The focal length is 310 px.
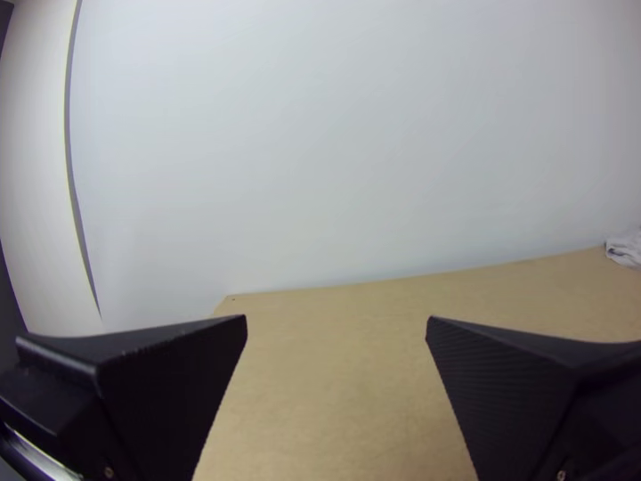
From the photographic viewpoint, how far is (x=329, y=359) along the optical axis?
1.137 ft

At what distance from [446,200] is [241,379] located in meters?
0.456

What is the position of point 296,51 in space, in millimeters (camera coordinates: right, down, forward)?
(-48, -352, 494)

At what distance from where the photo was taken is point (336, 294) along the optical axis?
0.541m

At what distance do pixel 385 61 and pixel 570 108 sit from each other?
442 millimetres

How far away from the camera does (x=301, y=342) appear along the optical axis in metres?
0.395

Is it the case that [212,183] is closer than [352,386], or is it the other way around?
[352,386]

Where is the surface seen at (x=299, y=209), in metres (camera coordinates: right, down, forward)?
(-0.038, -0.056, 0.557)

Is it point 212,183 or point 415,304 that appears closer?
point 415,304

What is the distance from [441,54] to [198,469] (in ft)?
2.315

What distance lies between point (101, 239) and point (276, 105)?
0.507 metres

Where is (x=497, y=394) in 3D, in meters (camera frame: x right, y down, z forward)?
(0.043, 0.038, 0.060)

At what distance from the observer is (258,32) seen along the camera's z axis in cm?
48.3

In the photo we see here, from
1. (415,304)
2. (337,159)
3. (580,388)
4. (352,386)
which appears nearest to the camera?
(580,388)

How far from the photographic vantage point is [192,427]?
6.5cm

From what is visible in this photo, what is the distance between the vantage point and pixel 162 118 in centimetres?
53.0

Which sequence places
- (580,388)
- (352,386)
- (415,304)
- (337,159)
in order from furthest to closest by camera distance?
(337,159)
(415,304)
(352,386)
(580,388)

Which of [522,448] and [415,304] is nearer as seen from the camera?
[522,448]

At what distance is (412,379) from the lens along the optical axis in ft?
0.925

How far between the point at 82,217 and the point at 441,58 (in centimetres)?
87.4

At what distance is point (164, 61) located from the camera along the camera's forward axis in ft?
1.628

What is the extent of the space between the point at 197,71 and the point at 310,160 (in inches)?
11.69

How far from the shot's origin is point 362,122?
20.45 inches
